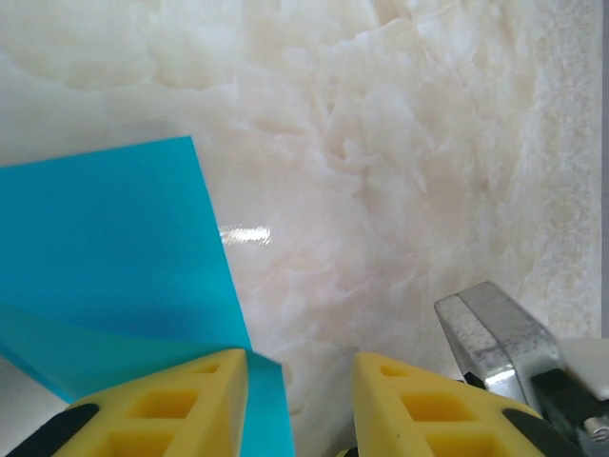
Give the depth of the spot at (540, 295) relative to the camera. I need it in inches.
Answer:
13.8
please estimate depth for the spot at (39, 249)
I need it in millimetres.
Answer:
83
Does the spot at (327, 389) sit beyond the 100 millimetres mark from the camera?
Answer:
yes
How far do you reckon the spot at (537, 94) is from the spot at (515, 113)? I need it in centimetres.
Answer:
5.9
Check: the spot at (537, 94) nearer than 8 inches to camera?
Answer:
no
